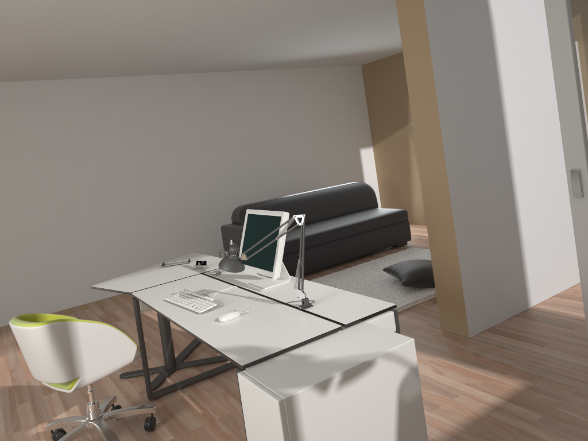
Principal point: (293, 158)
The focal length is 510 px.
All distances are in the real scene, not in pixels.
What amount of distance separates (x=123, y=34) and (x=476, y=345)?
3.65 m

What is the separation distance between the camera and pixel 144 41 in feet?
15.2

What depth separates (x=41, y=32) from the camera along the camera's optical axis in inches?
154

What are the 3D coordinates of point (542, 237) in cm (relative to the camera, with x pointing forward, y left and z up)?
(400, -197, -63)

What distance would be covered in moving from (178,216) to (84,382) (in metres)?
4.01

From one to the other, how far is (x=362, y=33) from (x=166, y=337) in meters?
3.81

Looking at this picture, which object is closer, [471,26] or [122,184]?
[471,26]

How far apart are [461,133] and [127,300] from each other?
13.8 ft

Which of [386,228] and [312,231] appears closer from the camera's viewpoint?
[312,231]

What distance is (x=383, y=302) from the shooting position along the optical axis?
2373 mm

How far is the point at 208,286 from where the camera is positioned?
10.3ft

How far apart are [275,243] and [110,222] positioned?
3893 millimetres

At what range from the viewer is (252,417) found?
182 centimetres

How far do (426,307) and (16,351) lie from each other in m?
3.64

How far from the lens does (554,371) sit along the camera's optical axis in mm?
2874

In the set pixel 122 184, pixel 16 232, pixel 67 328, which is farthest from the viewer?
pixel 122 184

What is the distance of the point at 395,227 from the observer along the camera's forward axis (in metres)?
6.37

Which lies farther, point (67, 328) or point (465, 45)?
point (465, 45)

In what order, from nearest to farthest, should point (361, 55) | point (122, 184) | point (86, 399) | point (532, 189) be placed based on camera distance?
point (86, 399) < point (532, 189) < point (122, 184) < point (361, 55)

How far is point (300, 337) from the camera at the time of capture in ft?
6.88

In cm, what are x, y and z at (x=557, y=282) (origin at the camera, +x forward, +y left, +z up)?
(407, -212, -101)

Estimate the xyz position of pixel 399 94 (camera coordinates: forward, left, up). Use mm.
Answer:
(7705, -1606, 969)

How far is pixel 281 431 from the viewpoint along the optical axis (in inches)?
64.7
